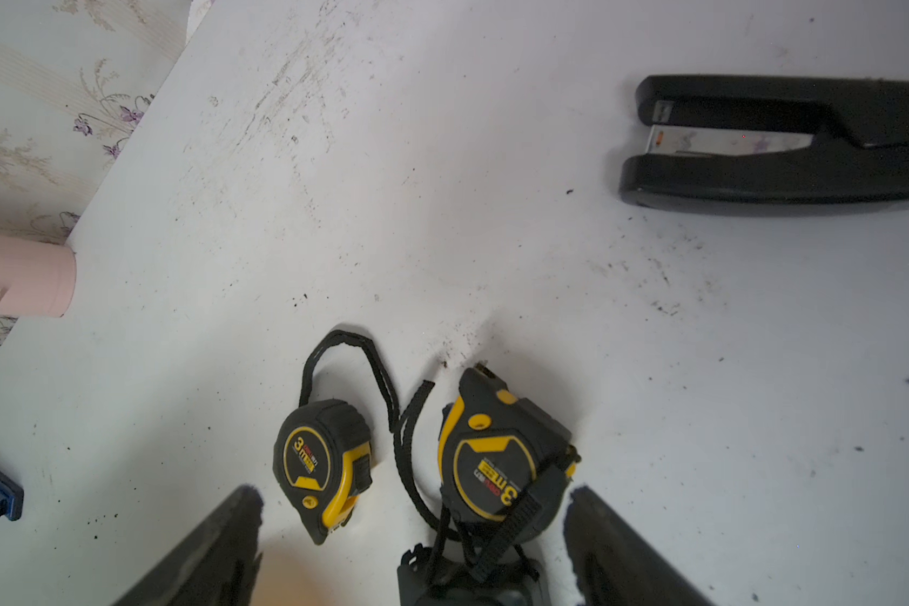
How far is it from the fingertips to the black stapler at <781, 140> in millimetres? The gap is 185 millimeters.
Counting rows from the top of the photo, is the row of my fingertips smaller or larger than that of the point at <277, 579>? The row number is smaller for the fingertips.
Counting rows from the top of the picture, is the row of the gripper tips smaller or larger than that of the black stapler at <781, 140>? The row number is larger for the gripper tips.
